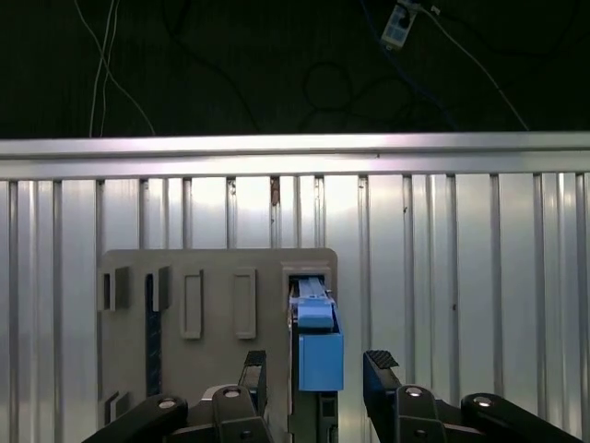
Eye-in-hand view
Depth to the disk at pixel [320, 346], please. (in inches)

The disk at pixel [320, 346] appears at a camera distance of 6.6in.

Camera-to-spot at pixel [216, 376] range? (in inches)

The camera is separated from the spot at pixel [216, 376] by 12.5in.

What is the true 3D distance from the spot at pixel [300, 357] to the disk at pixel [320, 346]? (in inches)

The straight-line distance between the spot at pixel [300, 357] and the disk at pixel [320, 346] is 0.4in.

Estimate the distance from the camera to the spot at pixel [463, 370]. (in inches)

The z-distance from the camera to the spot at pixel [463, 370] is 12.8in.

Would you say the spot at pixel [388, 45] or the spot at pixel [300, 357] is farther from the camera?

Comparing the spot at pixel [388, 45] with the spot at pixel [300, 357], the object at greater depth is the spot at pixel [388, 45].

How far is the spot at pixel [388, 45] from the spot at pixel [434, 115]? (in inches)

The vector from the spot at pixel [388, 45] to the spot at pixel [434, 115] has a length of 10.5in.

